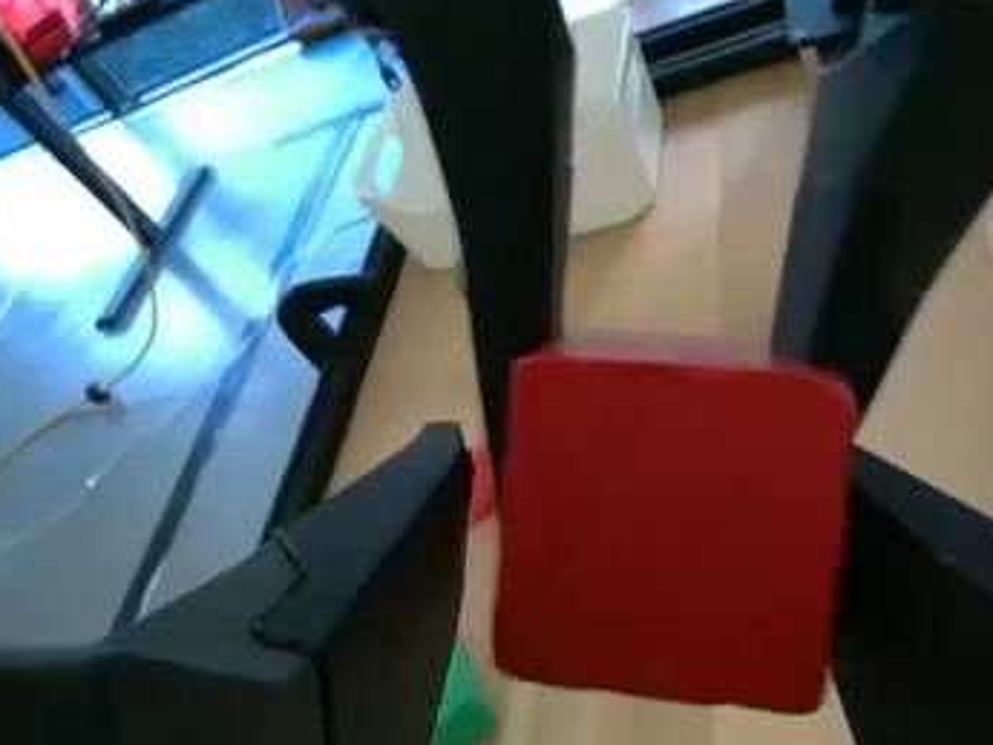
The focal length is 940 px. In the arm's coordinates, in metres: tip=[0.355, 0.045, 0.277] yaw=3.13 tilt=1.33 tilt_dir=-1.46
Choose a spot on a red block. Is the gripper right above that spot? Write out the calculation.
Red block: at (672, 504)
Where the gripper would land: below the picture
Gap right in the picture ≈ 0.007 m
Gap up in the picture ≈ -0.017 m (as if seen from straight overhead; perspective puts the point's pixel above the landing spot)
Picture right, in the arm's axes = (cos(yaw), sin(yaw)) = (cos(3.13), sin(3.13)) = (-1.000, 0.012)
Picture up, in the arm's axes = (-sin(yaw), cos(yaw)) = (-0.012, -1.000)
Move = gap right × picture right + gap up × picture up = 0.007 × (-1.000, 0.012) + (-0.017) × (-0.012, -1.000) = (-0.007, 0.017) m
Target = tip + move = (0.355, 0.045) + (-0.007, 0.017) = (0.348, 0.062) m
Length of the move = √((-0.007)² + 0.017²) = 0.018 m
Lined up (within 0.02 m)? 0.018 < 0.02, so yes
